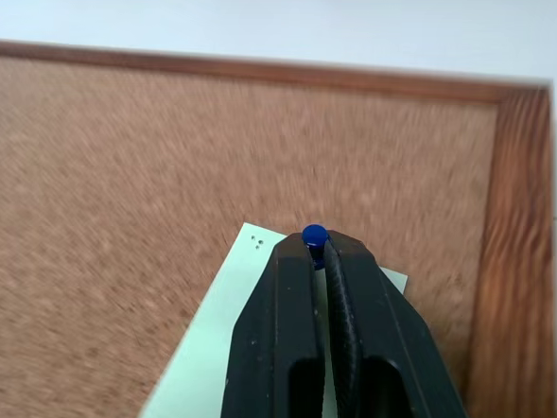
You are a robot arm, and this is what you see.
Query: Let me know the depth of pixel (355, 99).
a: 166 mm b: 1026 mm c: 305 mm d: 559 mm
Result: a: 166 mm
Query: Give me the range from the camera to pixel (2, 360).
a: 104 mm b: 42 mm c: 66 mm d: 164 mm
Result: a: 104 mm
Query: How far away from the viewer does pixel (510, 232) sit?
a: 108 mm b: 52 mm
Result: a: 108 mm
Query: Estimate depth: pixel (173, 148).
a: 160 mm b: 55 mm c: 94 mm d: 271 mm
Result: a: 160 mm
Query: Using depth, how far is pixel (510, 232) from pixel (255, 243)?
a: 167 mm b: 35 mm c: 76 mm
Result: c: 76 mm
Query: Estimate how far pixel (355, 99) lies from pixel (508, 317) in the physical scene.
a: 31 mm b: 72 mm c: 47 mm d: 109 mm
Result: d: 109 mm
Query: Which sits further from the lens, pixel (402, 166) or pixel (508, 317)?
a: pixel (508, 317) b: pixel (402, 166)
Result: b: pixel (402, 166)
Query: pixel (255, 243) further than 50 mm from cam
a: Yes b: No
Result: a: Yes
